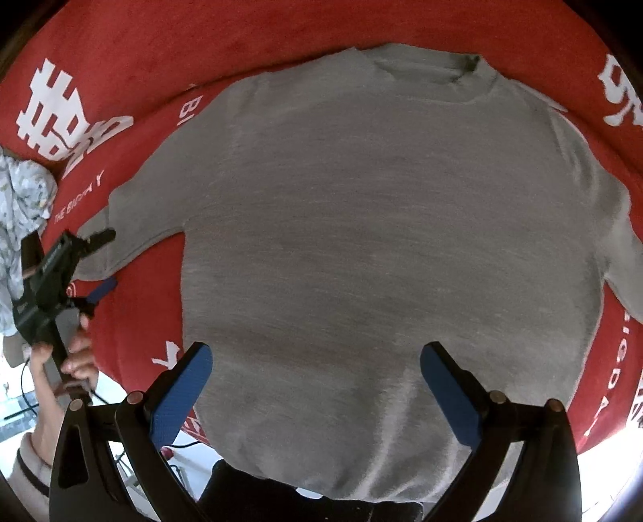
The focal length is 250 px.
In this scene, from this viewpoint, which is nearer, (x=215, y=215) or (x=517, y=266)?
(x=517, y=266)

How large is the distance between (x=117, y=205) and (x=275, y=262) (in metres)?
0.289

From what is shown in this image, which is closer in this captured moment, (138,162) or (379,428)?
(379,428)

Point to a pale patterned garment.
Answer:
(20,208)

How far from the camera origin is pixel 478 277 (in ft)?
0.498

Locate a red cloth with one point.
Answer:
(160, 48)

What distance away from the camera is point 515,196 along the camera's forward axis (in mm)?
146

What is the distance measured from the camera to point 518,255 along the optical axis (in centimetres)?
14.4

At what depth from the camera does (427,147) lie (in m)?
0.165

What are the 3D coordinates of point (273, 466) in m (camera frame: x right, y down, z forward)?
(-0.043, 0.208, 0.201)

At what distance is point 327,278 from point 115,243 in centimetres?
31.5

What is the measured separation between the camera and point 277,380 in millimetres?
185

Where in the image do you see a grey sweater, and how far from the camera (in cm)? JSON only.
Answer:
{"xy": [382, 241], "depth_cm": 17.0}

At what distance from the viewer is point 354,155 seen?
178mm

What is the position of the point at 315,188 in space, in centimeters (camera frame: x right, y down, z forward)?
(0.1, -6.5, 18.4)

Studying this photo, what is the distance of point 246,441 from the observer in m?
0.204

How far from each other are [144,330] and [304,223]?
23.7 cm

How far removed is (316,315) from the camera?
178 mm

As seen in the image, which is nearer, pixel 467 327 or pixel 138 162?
pixel 467 327

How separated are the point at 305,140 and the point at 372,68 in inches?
4.09
